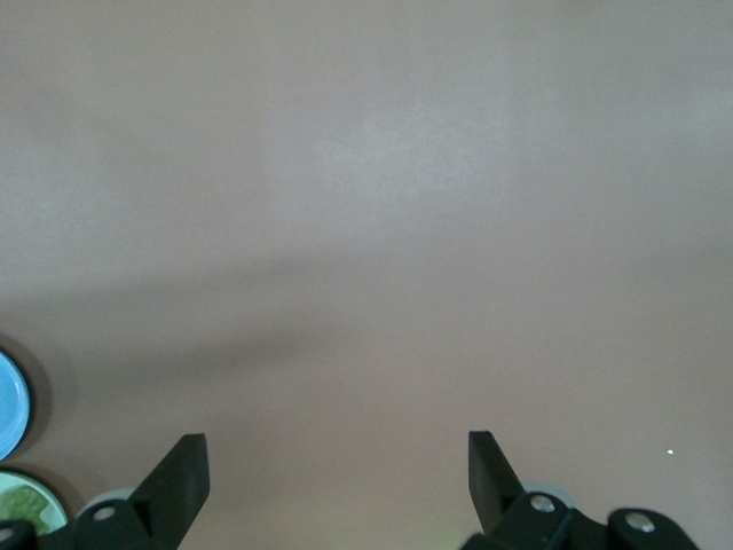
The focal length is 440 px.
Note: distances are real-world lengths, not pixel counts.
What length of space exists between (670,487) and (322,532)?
56.2 cm

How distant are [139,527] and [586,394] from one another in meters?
0.70

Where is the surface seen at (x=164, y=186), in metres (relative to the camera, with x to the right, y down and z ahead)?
(-0.269, -0.119, 0.579)

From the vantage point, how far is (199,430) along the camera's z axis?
63.3 cm

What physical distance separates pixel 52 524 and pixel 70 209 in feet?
1.45

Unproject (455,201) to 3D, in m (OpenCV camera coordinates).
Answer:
(0.119, -0.105, 0.612)

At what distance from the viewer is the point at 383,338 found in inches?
24.94

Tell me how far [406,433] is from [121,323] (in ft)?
1.42

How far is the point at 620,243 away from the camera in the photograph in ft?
2.10

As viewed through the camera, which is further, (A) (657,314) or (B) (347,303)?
(A) (657,314)

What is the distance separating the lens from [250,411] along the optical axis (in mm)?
634

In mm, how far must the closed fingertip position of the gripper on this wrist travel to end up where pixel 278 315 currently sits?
467

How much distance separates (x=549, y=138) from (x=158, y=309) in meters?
0.59

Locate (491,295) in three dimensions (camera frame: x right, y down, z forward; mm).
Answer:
(176, 26, 637)

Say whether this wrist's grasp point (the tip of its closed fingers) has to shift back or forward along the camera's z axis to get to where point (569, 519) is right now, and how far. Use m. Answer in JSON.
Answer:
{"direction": "back", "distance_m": 0.065}

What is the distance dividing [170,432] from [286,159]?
419 mm

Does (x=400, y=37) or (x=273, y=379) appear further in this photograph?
(x=273, y=379)

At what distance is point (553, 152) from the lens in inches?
24.12

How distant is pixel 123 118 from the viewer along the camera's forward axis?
56.2 cm

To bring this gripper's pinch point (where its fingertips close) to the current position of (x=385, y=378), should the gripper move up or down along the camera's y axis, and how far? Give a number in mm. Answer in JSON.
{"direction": "down", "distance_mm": 88}

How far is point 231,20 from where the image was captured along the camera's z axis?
554mm

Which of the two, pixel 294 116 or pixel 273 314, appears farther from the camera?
pixel 273 314

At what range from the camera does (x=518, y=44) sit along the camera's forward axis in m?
0.59

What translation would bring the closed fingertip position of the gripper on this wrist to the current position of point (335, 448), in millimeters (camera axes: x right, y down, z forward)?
(-40, 194, 490)

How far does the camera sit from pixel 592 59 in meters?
0.60
